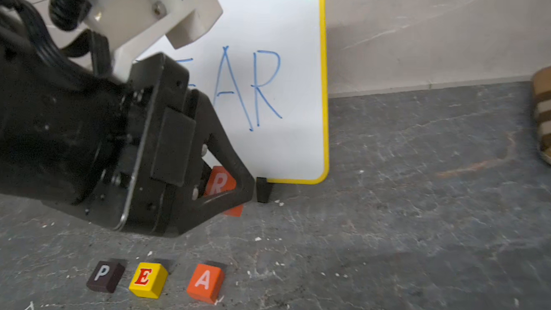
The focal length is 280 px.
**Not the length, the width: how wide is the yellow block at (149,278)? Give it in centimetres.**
~3.3cm

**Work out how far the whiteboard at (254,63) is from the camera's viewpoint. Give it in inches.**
~12.0in

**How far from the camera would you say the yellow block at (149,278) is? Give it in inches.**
~11.8in

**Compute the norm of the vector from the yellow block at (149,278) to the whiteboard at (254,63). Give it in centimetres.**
~24.5cm

